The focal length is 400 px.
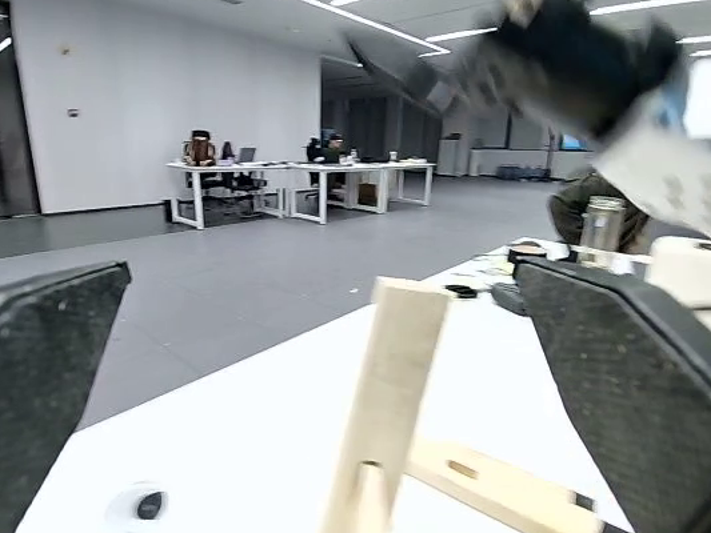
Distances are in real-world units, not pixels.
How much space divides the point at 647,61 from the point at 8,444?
25.1 centimetres

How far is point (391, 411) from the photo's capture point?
0.208 m

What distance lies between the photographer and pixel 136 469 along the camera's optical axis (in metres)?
0.401

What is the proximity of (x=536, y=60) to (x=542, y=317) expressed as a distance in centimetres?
15.6

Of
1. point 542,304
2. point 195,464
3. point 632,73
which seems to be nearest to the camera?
point 542,304

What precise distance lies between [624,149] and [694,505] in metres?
0.187

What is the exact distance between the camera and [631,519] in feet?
0.209

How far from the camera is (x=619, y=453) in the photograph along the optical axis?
0.214 ft

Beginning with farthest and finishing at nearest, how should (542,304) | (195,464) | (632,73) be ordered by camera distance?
(195,464), (632,73), (542,304)

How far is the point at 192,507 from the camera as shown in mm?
363

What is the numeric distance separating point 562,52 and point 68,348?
21.5cm

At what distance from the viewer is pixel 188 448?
0.432m

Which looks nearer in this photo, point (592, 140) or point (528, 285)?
point (528, 285)

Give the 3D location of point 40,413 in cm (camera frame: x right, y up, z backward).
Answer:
(-5.1, -2.4, -6.5)

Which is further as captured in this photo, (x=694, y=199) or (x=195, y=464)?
(x=195, y=464)

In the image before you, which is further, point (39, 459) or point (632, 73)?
point (632, 73)

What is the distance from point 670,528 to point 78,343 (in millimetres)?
99

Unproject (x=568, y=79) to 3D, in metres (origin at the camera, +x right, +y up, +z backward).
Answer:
(0.098, 0.087, -0.188)

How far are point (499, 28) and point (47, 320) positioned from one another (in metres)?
0.208

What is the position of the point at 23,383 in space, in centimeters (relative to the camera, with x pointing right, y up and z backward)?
(-5.1, -1.8, -6.1)

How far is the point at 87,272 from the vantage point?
7.8cm

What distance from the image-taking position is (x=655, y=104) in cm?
18.0

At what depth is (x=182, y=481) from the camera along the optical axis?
1.279 feet
